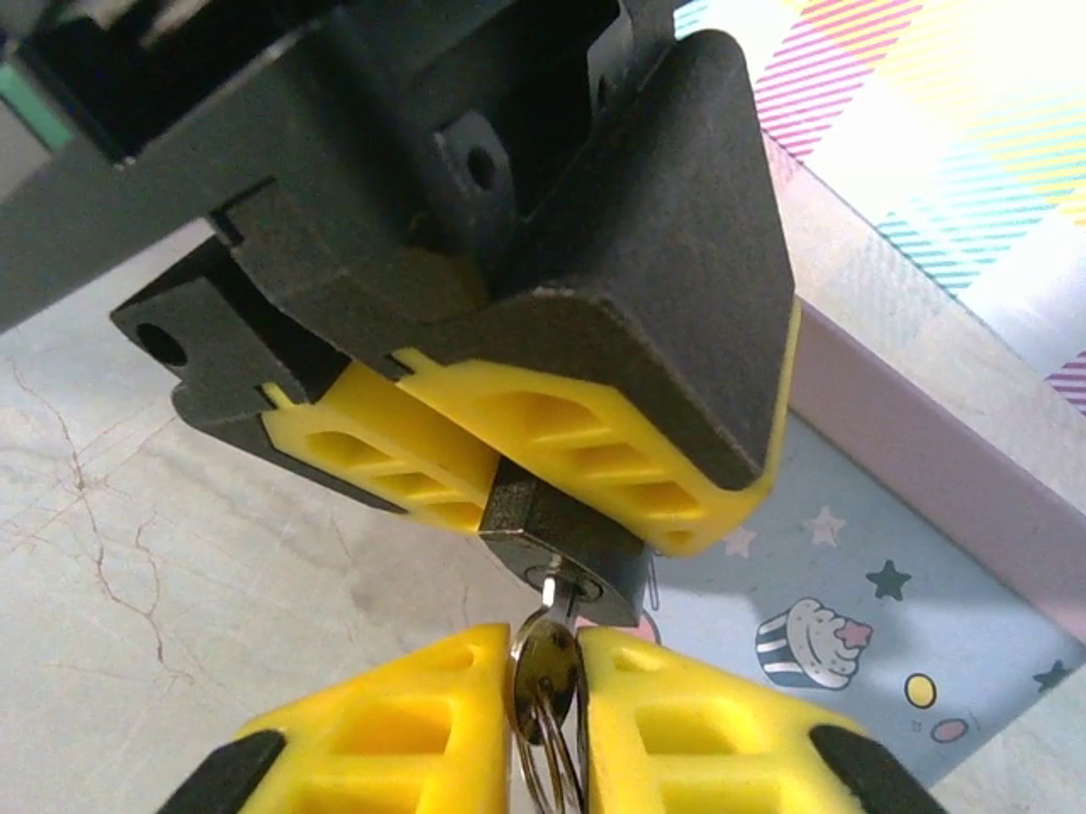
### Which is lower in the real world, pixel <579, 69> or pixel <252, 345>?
Pixel <252, 345>

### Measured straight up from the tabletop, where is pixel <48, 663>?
0.0 centimeters

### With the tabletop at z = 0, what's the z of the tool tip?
8.8 centimeters

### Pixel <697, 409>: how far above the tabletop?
13.7 centimeters

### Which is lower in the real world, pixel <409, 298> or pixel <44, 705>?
Pixel <44, 705>

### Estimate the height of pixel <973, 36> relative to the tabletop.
13.1 centimeters

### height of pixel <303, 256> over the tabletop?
13.9 centimeters

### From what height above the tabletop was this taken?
17.3 centimeters

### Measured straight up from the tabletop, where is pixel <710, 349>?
14.0 centimeters

